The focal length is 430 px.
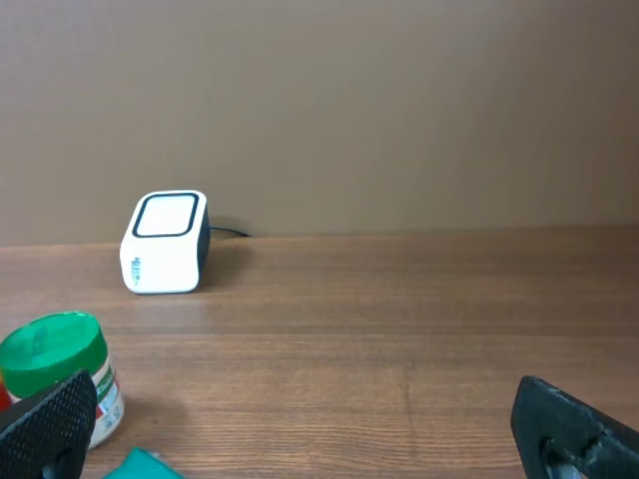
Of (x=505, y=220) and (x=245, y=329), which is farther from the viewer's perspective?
(x=505, y=220)

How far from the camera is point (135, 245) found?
0.49 meters

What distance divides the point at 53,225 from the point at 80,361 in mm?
445

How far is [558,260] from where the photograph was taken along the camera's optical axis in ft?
1.81

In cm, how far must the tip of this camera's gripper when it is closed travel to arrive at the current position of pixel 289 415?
26.0

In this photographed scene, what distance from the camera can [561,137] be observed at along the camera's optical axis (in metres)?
0.59

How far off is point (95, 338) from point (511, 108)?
0.55 metres

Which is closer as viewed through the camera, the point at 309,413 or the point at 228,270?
the point at 309,413

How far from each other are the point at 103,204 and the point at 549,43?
0.64 metres

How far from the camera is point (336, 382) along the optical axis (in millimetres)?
366

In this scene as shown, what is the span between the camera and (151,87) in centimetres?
55.4

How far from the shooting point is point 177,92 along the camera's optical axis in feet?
1.83

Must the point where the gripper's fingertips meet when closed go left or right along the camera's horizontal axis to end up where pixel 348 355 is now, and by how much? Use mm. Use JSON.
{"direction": "right", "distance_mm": 29}

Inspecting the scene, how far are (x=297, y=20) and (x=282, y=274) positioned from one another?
31.2cm

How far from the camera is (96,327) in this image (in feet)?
0.98

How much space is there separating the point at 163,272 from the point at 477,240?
16.51 inches

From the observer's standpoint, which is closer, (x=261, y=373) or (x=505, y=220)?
(x=261, y=373)

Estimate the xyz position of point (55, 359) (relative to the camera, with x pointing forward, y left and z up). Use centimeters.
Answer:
(27.1, 17.0, -7.8)

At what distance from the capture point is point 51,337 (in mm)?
292

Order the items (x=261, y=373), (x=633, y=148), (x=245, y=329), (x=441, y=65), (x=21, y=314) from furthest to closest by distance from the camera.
1. (x=633, y=148)
2. (x=441, y=65)
3. (x=21, y=314)
4. (x=245, y=329)
5. (x=261, y=373)

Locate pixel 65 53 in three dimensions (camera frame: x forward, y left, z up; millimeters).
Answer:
(534, 323, 237)

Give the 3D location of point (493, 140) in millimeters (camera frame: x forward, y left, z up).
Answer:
(592, -235, 134)

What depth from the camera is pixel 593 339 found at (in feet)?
1.34

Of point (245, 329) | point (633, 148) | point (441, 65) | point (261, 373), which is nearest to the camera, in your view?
point (261, 373)

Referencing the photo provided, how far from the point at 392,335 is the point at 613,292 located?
0.860 ft

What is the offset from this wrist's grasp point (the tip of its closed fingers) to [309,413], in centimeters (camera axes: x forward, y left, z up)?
(24.1, 0.5, -10.1)

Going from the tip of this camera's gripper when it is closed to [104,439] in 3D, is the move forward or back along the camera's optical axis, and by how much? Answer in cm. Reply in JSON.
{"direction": "forward", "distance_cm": 21.7}
